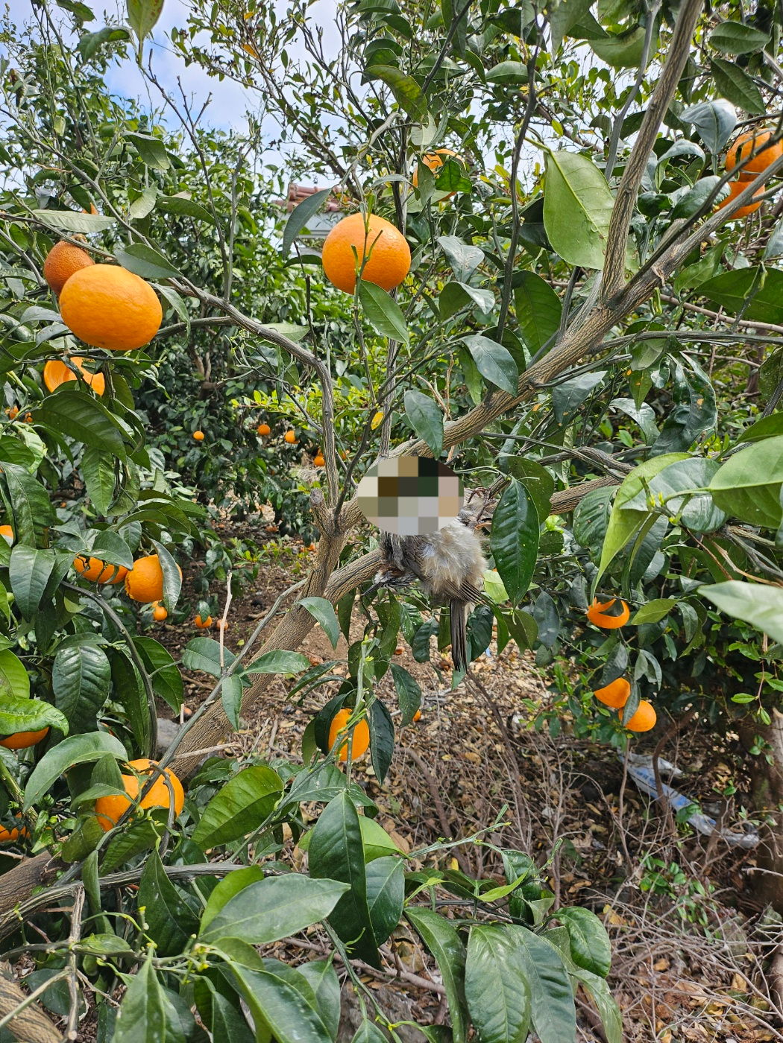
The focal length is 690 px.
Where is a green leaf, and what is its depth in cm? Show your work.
Location: (349, 870)
Endpoints: (330, 801), (373, 966)
Span in the image = √((373 - 330)² + (966 - 801)²) = 171 px
Actual span ≈ 10.6 cm
Depth = focal length · actual span / span in the image = 690 · 10.6 / 171 = 42.8 cm
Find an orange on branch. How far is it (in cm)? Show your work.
Location: (111, 308)
Endpoints: (63, 290), (159, 325)
Span in the image = √((159 - 63)² + (325 - 290)²) = 102 px
Actual span ≈ 7.9 cm
Depth = focal length · actual span / span in the image = 690 · 7.9 / 102 = 53.4 cm
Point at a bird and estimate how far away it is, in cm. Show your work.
Location: (438, 573)
Endpoints: (420, 537), (467, 664)
Span in the image = √((467 - 420)² + (664 - 537)²) = 135 px
Actual span ≈ 10.4 cm
Depth = focal length · actual span / span in the image = 690 · 10.4 / 135 = 53.2 cm
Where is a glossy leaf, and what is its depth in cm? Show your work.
Location: (238, 806)
Endpoints: (197, 844), (276, 772)
Span in the image = √((276 - 197)² + (844 - 772)²) = 107 px
Actual span ≈ 7.3 cm
Depth = focal length · actual span / span in the image = 690 · 7.3 / 107 = 47.1 cm
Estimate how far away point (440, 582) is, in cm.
52.0
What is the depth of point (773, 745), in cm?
137.7
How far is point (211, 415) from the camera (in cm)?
213.0
